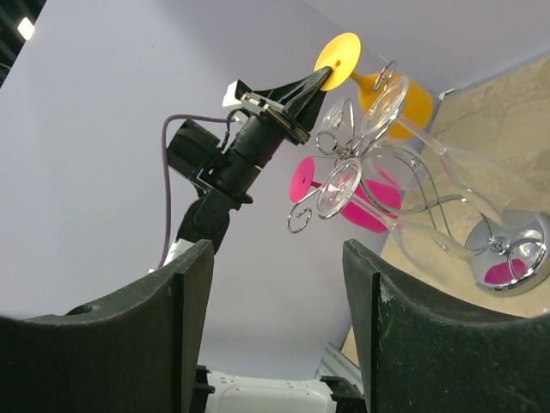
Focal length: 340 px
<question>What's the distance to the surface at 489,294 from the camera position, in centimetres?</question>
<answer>53.0 centimetres</answer>
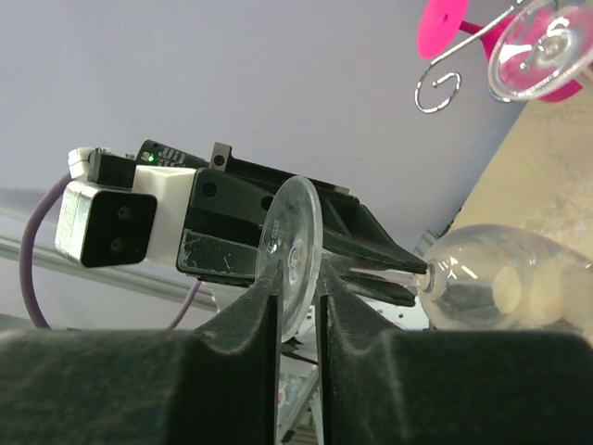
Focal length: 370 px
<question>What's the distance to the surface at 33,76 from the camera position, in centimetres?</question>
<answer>59.8 centimetres</answer>
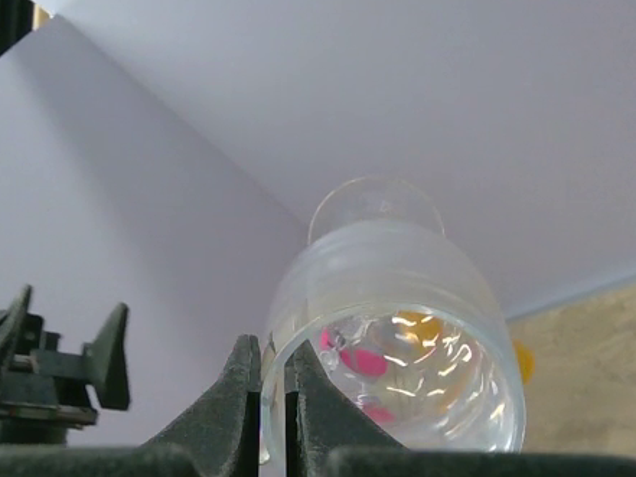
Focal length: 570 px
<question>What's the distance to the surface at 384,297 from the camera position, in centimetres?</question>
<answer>12.9 centimetres</answer>
